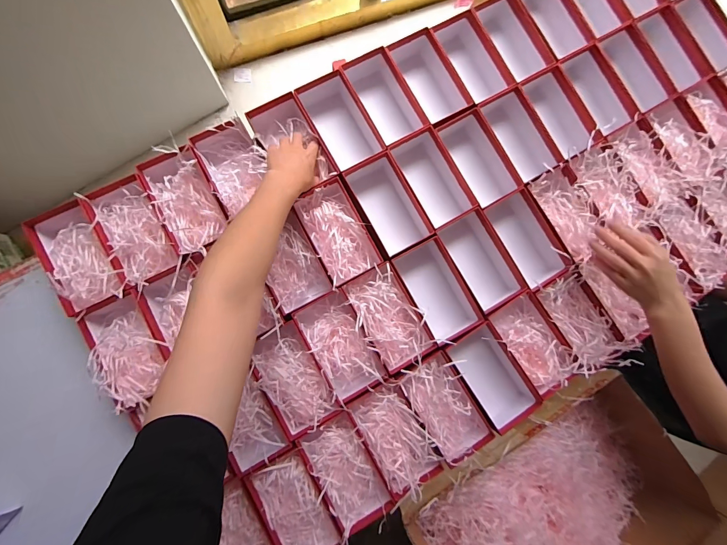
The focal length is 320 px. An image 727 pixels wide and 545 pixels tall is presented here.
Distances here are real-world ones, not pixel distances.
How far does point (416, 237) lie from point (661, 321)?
37.2 centimetres

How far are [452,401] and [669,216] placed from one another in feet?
1.567

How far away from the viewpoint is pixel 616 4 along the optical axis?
1.892 feet

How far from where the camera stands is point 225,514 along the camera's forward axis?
453 millimetres

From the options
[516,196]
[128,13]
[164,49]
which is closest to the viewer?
[516,196]

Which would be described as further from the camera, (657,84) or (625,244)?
(657,84)

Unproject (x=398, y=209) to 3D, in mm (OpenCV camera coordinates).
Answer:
(65, -116, 581)

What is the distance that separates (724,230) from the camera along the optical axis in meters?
0.537

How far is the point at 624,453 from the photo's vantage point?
0.661m

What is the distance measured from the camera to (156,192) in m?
0.494

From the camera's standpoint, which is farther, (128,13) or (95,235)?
(128,13)

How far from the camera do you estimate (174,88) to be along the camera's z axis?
132.5 cm

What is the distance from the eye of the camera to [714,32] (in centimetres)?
59.6

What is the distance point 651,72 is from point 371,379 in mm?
757

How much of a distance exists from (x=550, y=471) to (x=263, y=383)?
55.2cm

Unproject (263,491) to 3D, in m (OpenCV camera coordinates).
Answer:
(-0.147, 0.321, 0.463)

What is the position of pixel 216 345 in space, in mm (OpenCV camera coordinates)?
(-115, 57, 247)

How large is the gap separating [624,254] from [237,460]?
63.4 cm

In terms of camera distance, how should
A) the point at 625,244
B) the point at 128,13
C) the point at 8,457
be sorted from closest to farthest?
the point at 625,244, the point at 8,457, the point at 128,13

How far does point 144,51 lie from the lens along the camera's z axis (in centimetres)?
119.0

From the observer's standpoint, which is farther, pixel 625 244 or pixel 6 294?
pixel 6 294

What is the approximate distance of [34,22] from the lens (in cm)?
104.1

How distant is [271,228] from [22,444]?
32.98 inches
